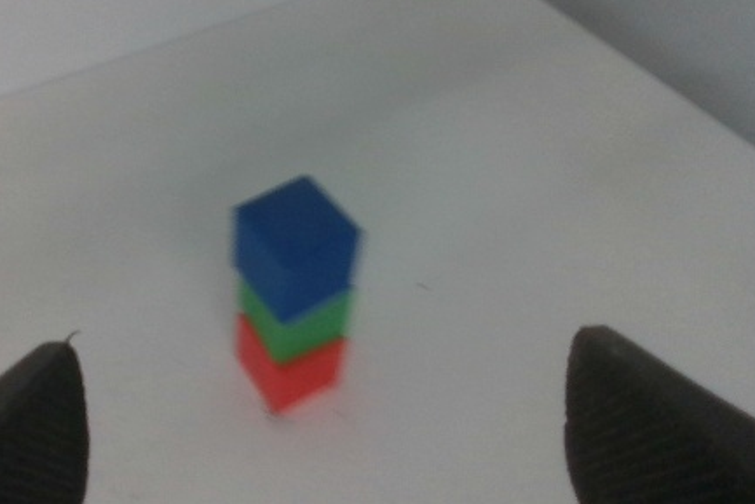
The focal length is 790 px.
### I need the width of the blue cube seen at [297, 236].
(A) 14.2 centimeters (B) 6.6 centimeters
B

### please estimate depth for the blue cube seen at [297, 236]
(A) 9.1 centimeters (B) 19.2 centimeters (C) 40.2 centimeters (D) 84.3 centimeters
C

